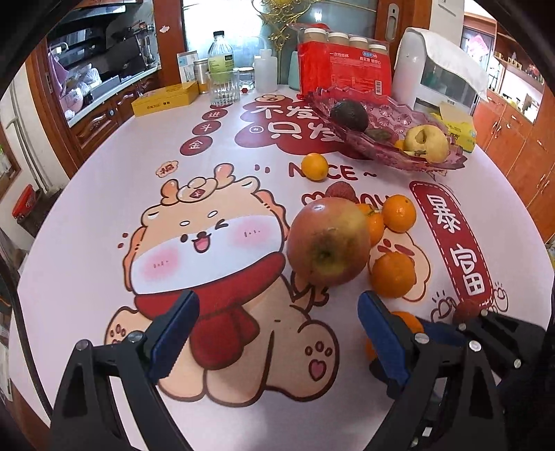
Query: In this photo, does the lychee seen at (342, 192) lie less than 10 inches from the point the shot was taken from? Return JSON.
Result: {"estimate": true}
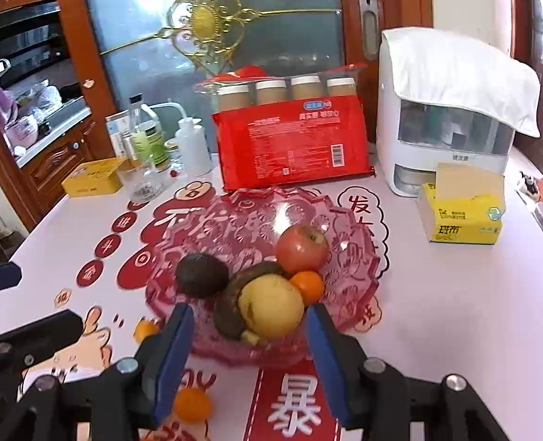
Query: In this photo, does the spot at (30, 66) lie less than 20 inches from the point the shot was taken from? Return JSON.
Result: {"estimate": false}
